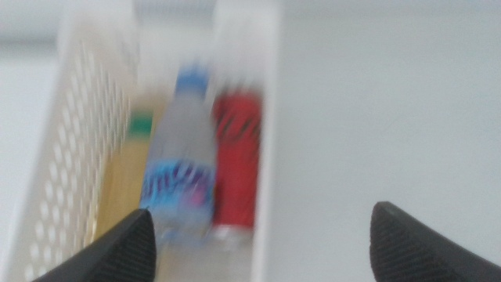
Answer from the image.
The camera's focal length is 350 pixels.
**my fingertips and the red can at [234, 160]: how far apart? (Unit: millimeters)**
212

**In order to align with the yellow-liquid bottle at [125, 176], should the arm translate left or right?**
left

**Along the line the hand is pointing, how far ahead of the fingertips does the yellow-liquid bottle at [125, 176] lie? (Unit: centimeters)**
23

